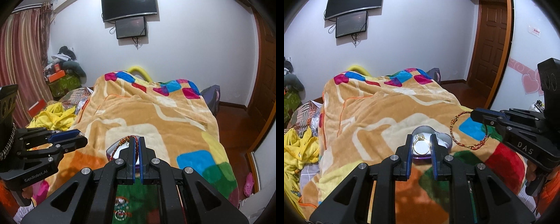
(1) How do point (x=440, y=177) and the heart-shaped tin seen at (x=443, y=138) compare, which is closer to the camera? Reply in plain English.
Solution: Of point (x=440, y=177) and the heart-shaped tin seen at (x=443, y=138), nearest the camera position is point (x=440, y=177).
(2) Would you say the blanket seen at (x=381, y=117) lies more than 10 cm from where the camera is?
Solution: yes
(3) Is point (x=489, y=71) more in the foreground than point (x=419, y=27)?
Solution: no
(4) Please report the distance between the lens and point (x=414, y=122). No need to be exact. Reply in plain English.
Solution: The camera sees point (x=414, y=122) at a depth of 32 cm.
